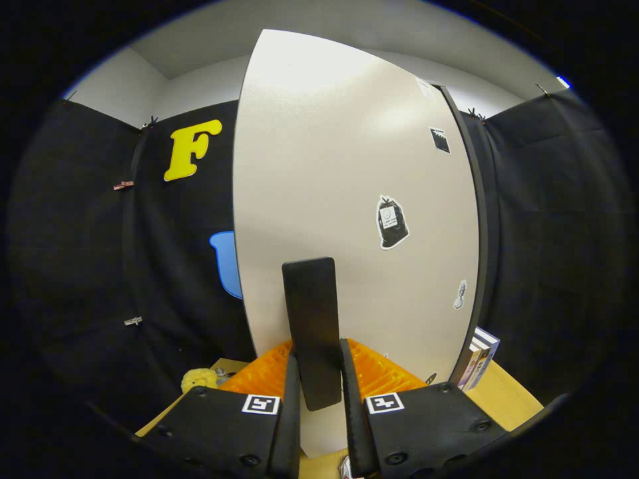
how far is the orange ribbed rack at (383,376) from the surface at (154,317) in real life The distance is about 1.045 metres.
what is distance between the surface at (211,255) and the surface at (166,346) It comes to 0.583 metres.
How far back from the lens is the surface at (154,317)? It's 0.710 metres away.
